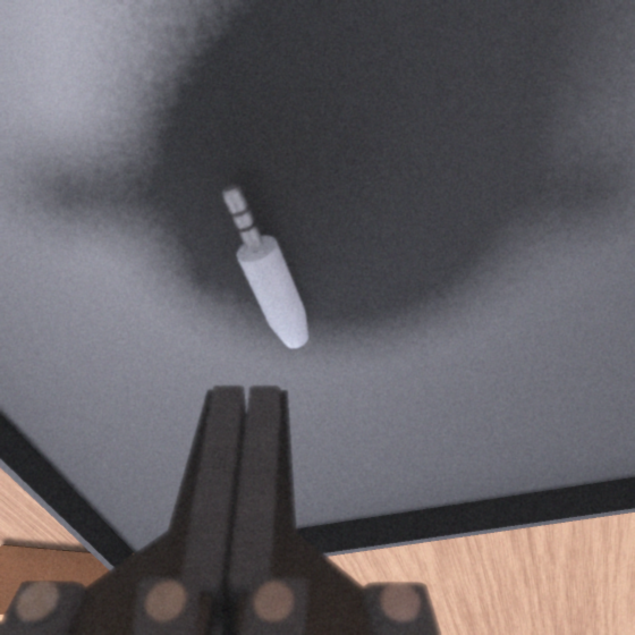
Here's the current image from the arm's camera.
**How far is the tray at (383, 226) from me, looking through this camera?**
approx. 12.0 cm

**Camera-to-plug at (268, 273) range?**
approx. 11.7 cm

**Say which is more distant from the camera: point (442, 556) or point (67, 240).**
point (442, 556)

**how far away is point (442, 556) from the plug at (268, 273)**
approx. 14.9 cm

